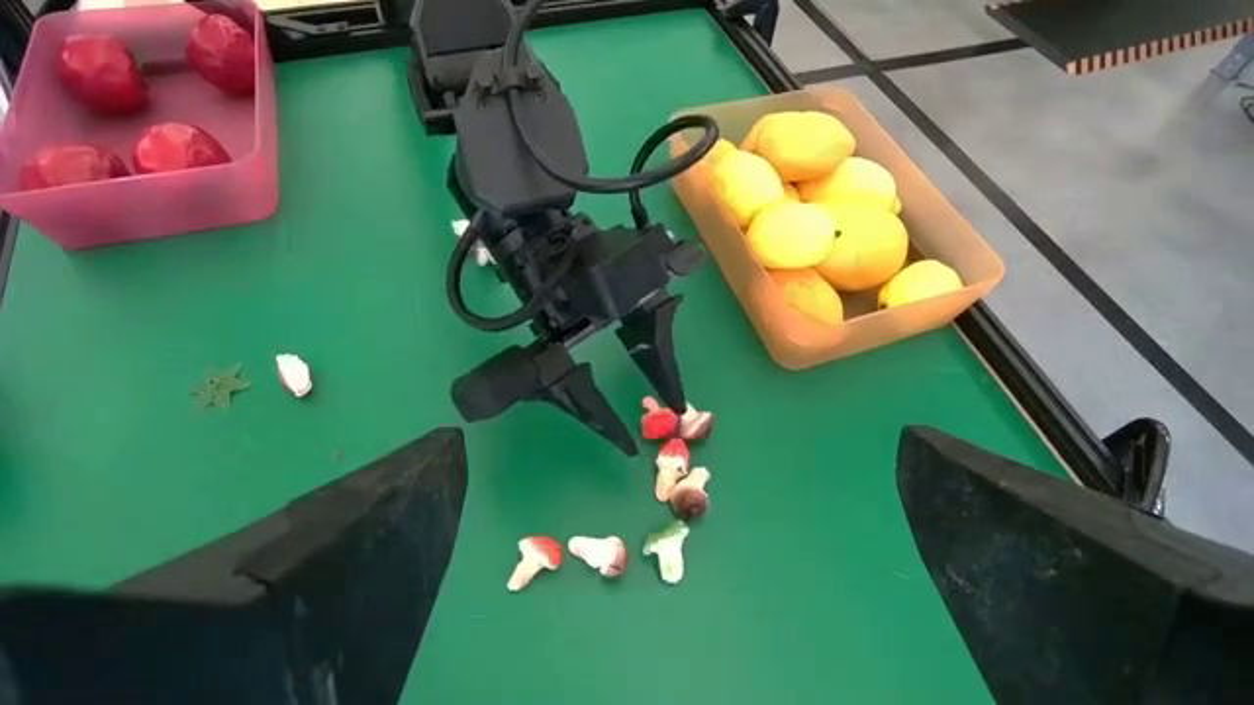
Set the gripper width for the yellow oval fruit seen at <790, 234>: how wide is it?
6.2 cm or so.
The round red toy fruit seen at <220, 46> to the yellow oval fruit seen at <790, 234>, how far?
Approximately 56.6 cm.
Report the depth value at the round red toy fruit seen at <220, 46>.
Estimated at 60.8 cm.
